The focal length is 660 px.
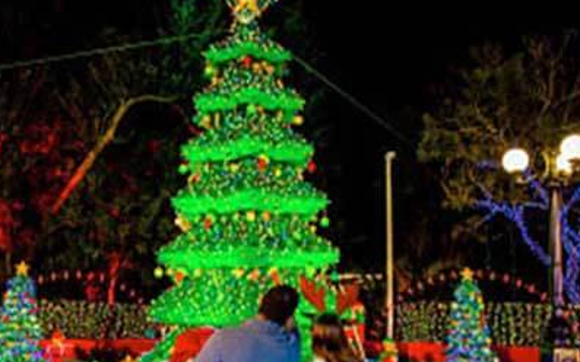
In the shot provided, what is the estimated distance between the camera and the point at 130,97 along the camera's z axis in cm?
2351

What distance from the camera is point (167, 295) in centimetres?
1191

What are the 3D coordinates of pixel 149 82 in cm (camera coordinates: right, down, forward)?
(-514, -358, 2390)

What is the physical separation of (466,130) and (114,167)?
12.7 metres

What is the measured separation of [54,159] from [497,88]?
630 inches

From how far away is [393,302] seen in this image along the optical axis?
69.0 ft

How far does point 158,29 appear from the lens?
25.7 m

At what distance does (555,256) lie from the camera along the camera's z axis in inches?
365

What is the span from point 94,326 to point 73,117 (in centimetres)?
838

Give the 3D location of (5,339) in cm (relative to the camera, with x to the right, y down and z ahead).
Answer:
(-600, 333, 1307)

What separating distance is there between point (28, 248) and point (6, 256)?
0.80 m

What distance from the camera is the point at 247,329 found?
3.57 m

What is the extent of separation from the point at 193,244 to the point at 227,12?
52.8 ft

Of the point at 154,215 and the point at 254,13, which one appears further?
the point at 154,215

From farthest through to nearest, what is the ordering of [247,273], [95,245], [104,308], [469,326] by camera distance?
[95,245] > [104,308] > [469,326] > [247,273]

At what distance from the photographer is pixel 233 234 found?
11943mm

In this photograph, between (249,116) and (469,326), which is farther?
(469,326)

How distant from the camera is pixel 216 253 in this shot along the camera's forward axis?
451 inches

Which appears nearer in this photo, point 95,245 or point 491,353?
point 491,353

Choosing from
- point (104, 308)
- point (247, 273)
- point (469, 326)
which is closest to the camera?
point (247, 273)

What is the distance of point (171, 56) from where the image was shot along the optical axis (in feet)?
79.7

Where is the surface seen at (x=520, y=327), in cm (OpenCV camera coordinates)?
(663, 430, 1977)

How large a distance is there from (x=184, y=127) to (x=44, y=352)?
12.5 metres
